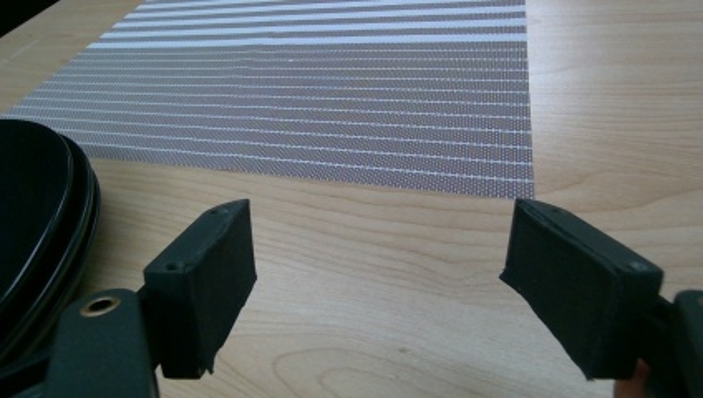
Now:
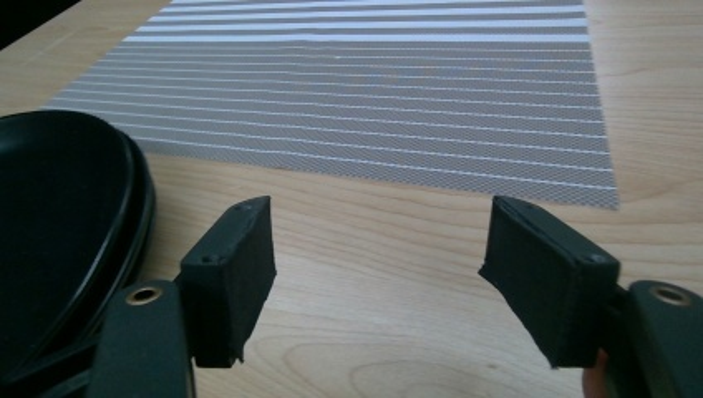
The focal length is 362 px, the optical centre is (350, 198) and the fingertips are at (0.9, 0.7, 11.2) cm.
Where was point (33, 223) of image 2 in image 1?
out of view
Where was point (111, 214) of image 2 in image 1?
[49, 216]
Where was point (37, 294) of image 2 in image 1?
out of view
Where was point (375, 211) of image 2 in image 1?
[311, 209]
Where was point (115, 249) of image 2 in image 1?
[49, 251]
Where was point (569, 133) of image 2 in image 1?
[498, 129]
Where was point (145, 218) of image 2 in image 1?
[84, 219]
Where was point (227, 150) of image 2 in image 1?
[179, 153]
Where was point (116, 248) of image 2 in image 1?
[50, 249]
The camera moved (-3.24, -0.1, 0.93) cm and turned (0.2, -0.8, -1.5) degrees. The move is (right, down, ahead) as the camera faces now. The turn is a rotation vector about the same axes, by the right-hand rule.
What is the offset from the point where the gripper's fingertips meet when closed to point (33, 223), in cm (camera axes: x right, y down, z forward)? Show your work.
In image 1: out of view, so can't triangulate
Depth by eye ≈ 18.9 cm
Right of the camera = (x − centre x) × depth ÷ focal length = (33 − 350) × 18.9 ÷ 362 = -16.6 cm
Down from the camera = (y − centre y) × depth ÷ focal length = (223 − 198) × 18.9 ÷ 362 = 1.3 cm
Offset = (right, down, depth) − fingertips = (-16.6, 1.3, 18.9) − (0.9, 0.7, 11.2) = (-17.5, 0.6, 7.7) cm
Is that point where the fingertips would close? no
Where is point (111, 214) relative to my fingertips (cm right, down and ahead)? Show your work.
In image 1: (49, 216)
Lens distortion: small
With the camera's turn undone = (49, 216) rotated by (-0.2, 0.8, 1.5) degrees = (57, 209)
Disparity in x = 57 − 111 = -54 px
Pixels from centre = 57 − 350 = -293 px
Depth = (focal length × move right − pixels from centre × move ahead) ÷ disparity = (362 × (-3.24) − (-293) × 0.93) ÷ (-54) = (-1172.88 − (-272.49)) ÷ (-54) = -900.39 ÷ (-54) = 16.7 cm
Right of the camera = (x − centre x) × depth ÷ focal length = (111 − 350) × 16.7 ÷ 362 = -11.0 cm
Down from the camera = (y − centre y) × depth ÷ focal length = (214 − 198) × 16.7 ÷ 362 = 0.7 cm
Offset = (right, down, depth) − fingertips = (-11.0, 0.7, 16.7) − (0.9, 0.7, 11.2) = (-11.9, 0.0, 5.5) cm
Is that point where the fingertips would close? no
